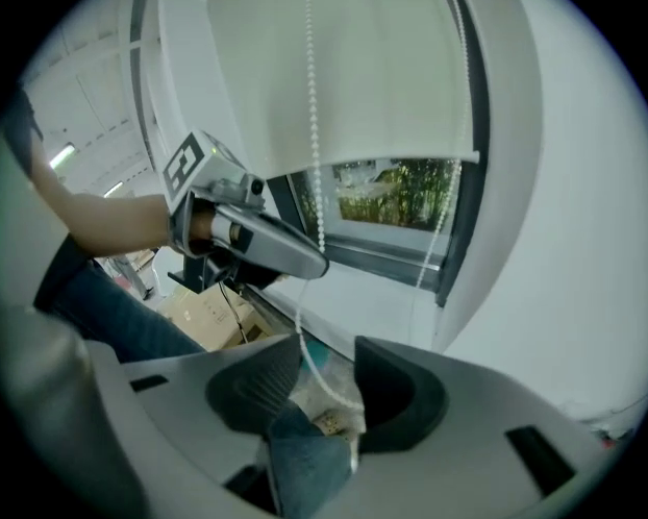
Prompt: Depth to pixel x=203, y=155, please.
Response: 94mm

Prompt: What distance is there between pixel x=203, y=155 and pixel x=237, y=150?
Response: 611mm

Prompt: Please tell me the depth of pixel x=237, y=150 as seen from the camera.
Response: 515mm

Prompt: Distance from camera: which is greater, pixel x=280, y=115 or pixel x=196, y=304?
Response: pixel x=196, y=304

Prompt: Need to know how much deeper pixel x=372, y=252 is than pixel x=451, y=287.
Response: 325mm

Prompt: what is distance of pixel x=387, y=317 to the camera
Response: 501mm

Prompt: For the log: distance between pixel x=451, y=287 and pixel x=280, y=115?
Response: 841mm

